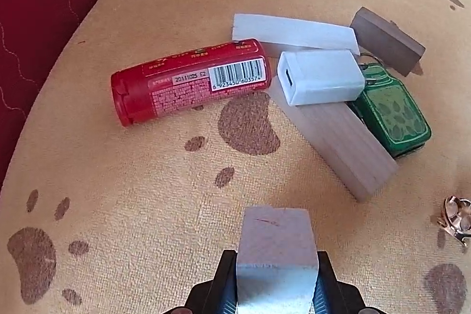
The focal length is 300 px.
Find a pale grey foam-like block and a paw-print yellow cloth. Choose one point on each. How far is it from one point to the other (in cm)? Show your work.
Pale grey foam-like block: at (275, 268), depth: about 10.1 cm
Paw-print yellow cloth: at (157, 203), depth: about 15.0 cm
Difference in the image plane: about 6.5 cm
Depth difference = 15.0 - 10.1 = 4.9 cm
Distance = sqrt(difference in the image plane^2 + depth difference^2) = sqrt(6.5^2 + 4.9^2) = 8.1 cm
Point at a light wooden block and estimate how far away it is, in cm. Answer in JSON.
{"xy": [338, 140], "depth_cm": 16.2}
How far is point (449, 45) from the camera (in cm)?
23.9
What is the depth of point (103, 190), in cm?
14.6
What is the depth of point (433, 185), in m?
0.182
